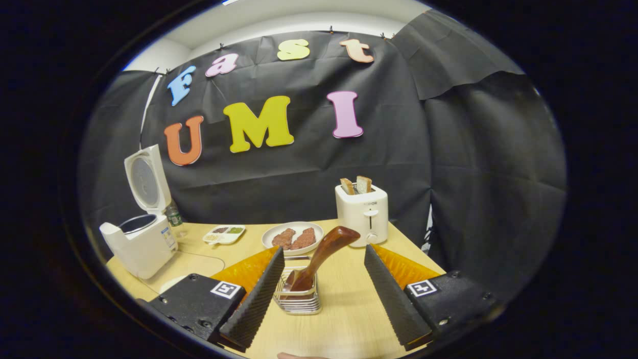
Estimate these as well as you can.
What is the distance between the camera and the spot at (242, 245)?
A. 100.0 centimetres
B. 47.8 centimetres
B

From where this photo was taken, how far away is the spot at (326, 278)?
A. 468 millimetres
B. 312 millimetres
B

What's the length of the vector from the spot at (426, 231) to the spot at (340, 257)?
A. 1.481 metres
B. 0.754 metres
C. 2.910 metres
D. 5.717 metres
B

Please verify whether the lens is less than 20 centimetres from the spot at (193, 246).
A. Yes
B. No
B

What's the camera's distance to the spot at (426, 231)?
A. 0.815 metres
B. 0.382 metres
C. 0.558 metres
A

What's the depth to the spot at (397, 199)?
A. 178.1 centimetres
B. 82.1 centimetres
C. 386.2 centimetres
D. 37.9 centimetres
B

